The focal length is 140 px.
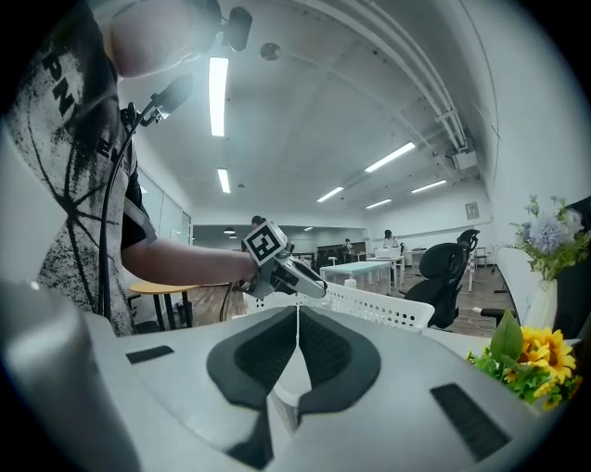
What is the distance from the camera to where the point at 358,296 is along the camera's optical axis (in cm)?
30.9

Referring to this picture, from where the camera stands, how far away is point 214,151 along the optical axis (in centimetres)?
298.9

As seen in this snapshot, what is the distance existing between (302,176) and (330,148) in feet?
4.88

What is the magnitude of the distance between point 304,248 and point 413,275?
4.13 meters

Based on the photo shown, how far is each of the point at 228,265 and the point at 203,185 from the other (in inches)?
208.81

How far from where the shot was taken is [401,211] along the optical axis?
4.90m

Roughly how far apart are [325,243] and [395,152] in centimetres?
416.9

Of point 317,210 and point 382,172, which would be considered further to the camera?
point 317,210

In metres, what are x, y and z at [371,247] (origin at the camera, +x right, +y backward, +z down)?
(3.359, -5.719, 0.492)

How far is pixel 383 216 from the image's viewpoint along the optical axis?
18.175 ft

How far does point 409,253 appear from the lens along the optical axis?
4797 millimetres

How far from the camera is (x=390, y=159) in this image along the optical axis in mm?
2359

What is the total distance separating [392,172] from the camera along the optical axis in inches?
152.39

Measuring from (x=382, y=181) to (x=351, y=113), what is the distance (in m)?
3.16

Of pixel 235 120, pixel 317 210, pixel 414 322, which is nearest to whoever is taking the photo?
pixel 414 322

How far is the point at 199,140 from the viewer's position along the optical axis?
8.211 ft

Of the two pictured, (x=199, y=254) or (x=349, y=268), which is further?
(x=349, y=268)

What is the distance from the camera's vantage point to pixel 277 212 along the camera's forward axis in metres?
5.47

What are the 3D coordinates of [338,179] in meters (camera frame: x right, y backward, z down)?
(1.541, -4.751, -2.056)

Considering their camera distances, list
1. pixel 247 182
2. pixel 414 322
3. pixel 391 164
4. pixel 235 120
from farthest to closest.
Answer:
pixel 247 182 → pixel 391 164 → pixel 235 120 → pixel 414 322

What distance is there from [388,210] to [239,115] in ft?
20.19

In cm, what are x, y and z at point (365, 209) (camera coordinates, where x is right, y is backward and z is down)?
(310.7, -581.4, -120.8)

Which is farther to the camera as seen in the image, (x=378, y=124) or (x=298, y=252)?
(x=298, y=252)
